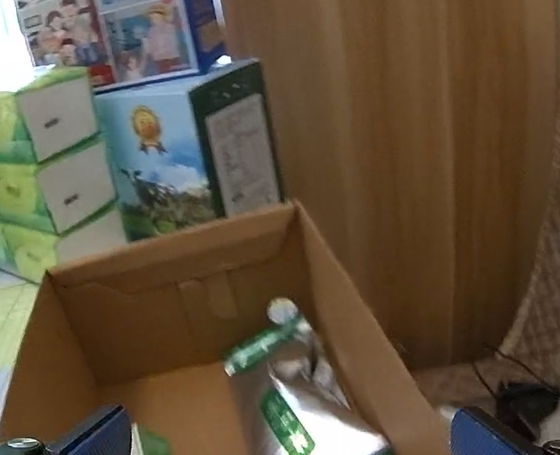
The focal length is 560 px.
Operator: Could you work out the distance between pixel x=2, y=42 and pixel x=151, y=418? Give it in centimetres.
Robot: Close to 152.5 cm.
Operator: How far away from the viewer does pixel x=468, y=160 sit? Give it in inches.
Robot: Pixel x=468, y=160 sits about 32.7 in away.
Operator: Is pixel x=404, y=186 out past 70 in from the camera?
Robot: No.
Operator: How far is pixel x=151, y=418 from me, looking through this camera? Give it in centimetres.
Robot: 43.7 cm.
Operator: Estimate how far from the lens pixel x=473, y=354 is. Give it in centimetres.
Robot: It's about 99.3 cm away.
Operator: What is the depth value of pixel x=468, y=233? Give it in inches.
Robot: About 34.9 in.
